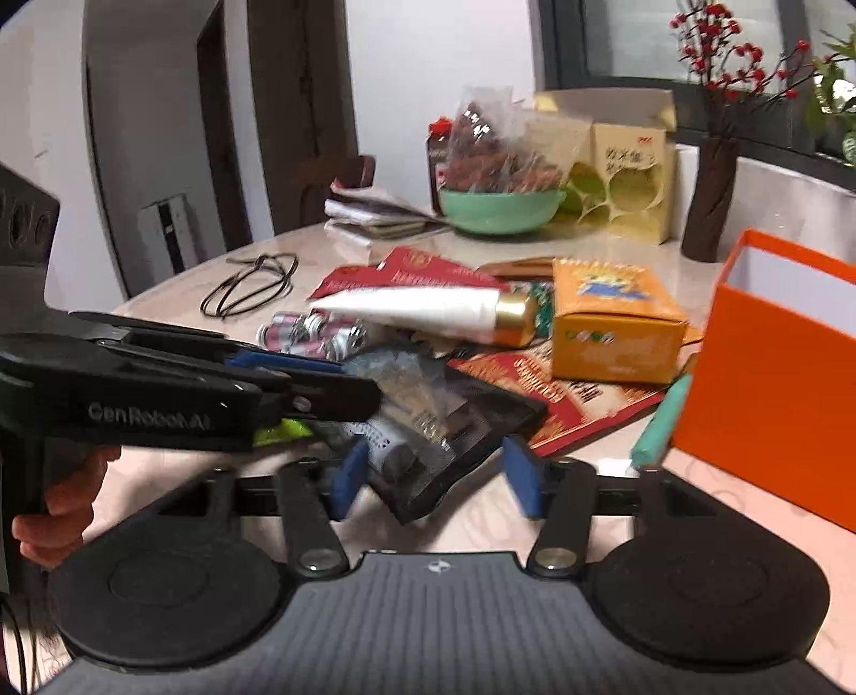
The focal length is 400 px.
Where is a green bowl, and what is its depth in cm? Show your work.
Location: (480, 213)
Endpoints: (443, 212), (556, 212)
Apparent span = 556 - 443 = 113 px
Real span ≈ 15.5 cm
Depth = focal length * real span / apparent span = 400 * 15.5 / 113 = 54.9 cm
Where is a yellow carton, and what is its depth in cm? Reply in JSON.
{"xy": [619, 326], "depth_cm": 20.5}
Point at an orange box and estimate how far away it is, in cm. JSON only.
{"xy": [768, 414], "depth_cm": 13.6}
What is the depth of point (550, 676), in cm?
3.2
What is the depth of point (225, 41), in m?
1.532
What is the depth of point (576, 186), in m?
0.552
